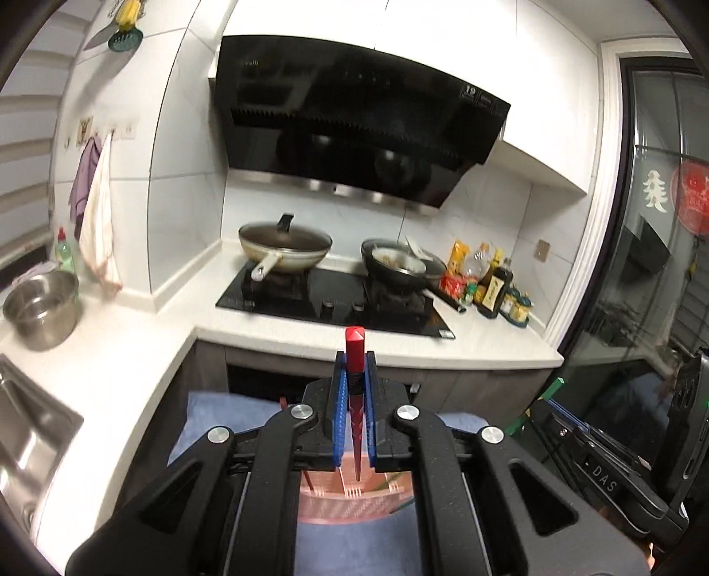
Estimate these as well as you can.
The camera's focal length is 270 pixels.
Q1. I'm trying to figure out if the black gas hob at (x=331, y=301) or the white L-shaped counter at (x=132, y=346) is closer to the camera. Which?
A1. The white L-shaped counter

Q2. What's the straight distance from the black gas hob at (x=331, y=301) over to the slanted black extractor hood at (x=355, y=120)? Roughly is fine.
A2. 553 millimeters

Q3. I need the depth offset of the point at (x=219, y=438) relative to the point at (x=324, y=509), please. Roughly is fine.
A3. -221 millimeters

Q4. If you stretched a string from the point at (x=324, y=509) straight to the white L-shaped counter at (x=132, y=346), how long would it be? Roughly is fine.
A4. 535 millimeters

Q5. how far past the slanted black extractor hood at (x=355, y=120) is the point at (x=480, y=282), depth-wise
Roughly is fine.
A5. 458 millimeters

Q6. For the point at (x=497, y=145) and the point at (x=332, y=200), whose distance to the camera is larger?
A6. The point at (x=332, y=200)

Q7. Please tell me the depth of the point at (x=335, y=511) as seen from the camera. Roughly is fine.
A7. 289 millimeters

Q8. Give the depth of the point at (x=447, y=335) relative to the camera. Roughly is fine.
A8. 846 millimeters

